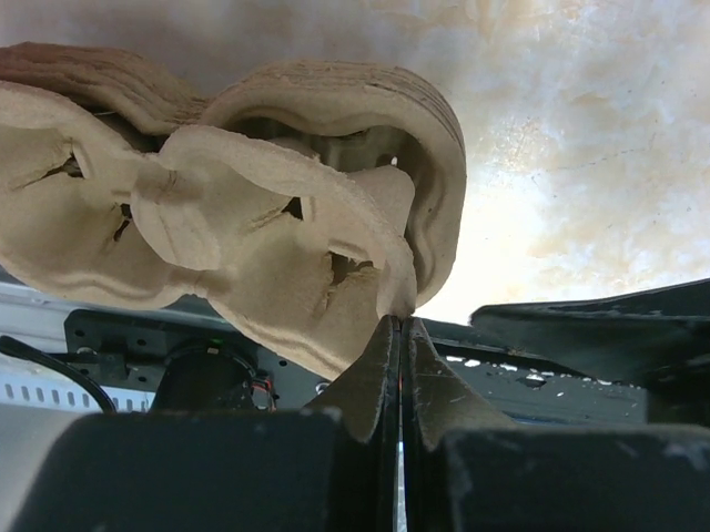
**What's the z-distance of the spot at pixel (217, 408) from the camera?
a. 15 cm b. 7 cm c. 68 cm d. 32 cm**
d

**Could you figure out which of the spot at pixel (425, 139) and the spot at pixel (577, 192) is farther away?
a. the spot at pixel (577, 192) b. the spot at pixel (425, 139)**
a

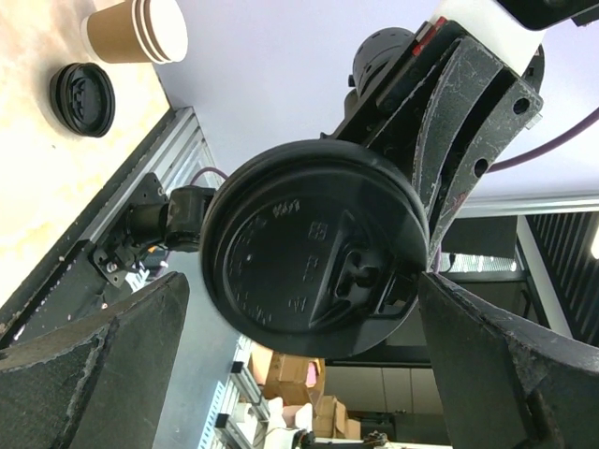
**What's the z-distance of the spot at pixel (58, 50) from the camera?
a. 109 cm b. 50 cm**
b

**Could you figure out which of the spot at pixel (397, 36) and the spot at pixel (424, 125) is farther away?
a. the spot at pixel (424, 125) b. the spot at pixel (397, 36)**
b

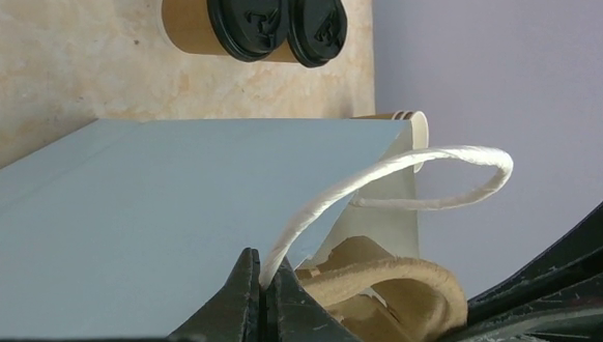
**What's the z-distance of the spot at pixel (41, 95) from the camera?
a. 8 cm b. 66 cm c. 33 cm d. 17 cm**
c

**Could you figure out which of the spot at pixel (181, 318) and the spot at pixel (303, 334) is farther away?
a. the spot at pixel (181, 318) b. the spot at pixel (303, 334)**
a

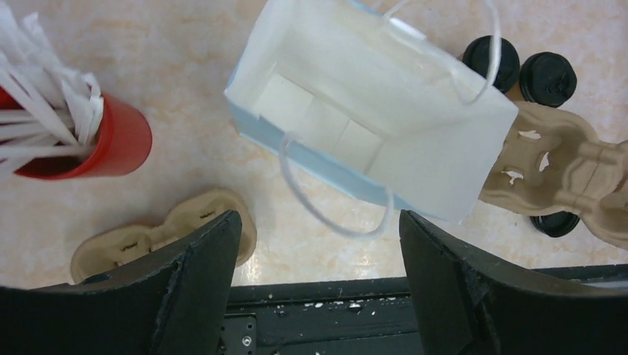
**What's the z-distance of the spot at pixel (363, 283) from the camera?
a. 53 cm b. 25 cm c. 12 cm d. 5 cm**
a

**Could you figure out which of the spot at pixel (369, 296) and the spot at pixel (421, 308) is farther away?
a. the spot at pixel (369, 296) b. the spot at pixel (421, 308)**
a

